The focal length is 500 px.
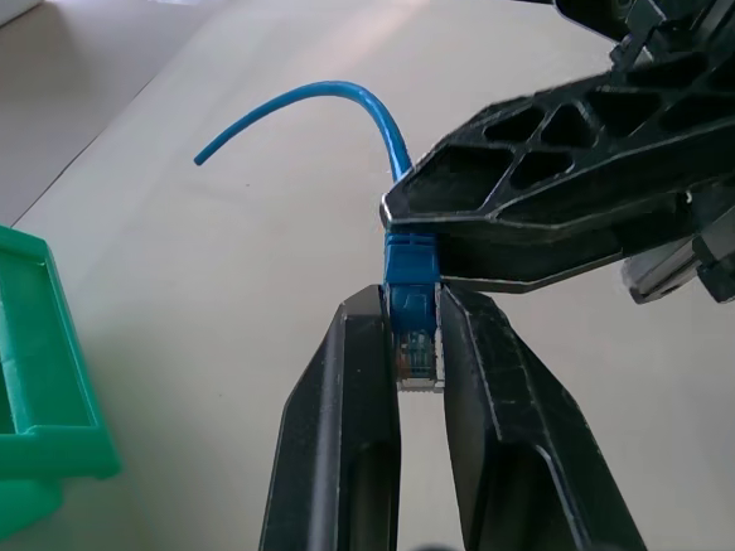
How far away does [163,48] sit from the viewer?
1.346 ft

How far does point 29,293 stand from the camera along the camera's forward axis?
0.188 m

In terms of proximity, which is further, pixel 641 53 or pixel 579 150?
pixel 641 53

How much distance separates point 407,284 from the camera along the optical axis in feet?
0.302

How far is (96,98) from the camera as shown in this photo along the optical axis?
1.156 ft

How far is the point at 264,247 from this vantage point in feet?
0.858

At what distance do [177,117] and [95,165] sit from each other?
0.067m

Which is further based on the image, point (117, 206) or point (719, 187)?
point (117, 206)

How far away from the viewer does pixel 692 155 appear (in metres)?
0.081

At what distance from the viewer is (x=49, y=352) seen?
172 mm

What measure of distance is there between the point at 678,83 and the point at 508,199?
4.0cm

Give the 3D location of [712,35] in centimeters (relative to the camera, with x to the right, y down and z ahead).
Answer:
(6.9, -4.8, 9.7)

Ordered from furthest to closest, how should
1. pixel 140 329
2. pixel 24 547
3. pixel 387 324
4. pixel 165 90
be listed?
pixel 165 90 > pixel 140 329 > pixel 24 547 > pixel 387 324

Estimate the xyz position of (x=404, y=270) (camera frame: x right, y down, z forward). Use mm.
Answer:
(7, -1, 93)

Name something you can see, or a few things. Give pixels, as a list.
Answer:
- thin bright-blue cable (342, 90)

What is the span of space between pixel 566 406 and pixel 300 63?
1.293 feet

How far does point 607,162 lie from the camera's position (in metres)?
0.081

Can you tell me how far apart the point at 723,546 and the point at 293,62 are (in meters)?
0.398
